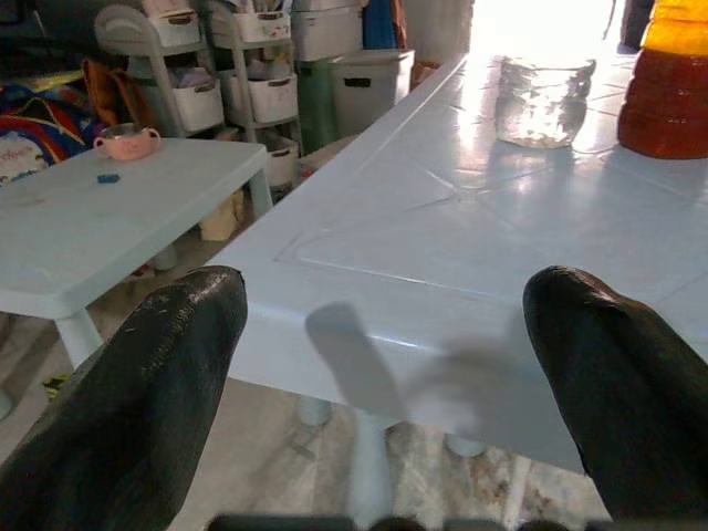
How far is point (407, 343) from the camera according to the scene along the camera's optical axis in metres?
0.154

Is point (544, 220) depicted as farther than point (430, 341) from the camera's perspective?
Yes

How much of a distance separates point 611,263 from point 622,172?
12.8 cm

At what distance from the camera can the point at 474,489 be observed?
2.751 feet

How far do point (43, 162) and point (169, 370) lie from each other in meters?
1.459

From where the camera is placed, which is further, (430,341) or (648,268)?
(648,268)

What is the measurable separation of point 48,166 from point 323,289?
1.372 metres

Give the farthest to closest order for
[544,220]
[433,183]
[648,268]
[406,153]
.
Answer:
[406,153]
[433,183]
[544,220]
[648,268]

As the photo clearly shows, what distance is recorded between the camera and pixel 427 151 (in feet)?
1.080

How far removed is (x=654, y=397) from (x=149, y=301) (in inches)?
3.10

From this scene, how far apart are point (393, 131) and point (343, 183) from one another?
12.3 cm

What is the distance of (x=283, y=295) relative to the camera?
174mm

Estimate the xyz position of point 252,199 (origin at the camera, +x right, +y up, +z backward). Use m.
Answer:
(-0.286, 0.187, -1.248)

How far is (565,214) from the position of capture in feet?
0.779

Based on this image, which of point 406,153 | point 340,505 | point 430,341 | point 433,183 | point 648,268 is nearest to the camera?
point 430,341

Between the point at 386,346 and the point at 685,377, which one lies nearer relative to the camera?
the point at 685,377

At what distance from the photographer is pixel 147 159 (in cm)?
114.3

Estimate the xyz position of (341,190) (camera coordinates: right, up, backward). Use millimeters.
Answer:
(-8, 45, -264)

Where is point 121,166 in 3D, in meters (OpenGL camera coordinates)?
(-0.582, 0.250, -1.110)

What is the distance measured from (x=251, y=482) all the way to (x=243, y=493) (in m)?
0.024

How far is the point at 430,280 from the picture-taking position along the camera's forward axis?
184 mm

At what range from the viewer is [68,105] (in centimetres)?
133.4

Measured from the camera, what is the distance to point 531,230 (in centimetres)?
22.2
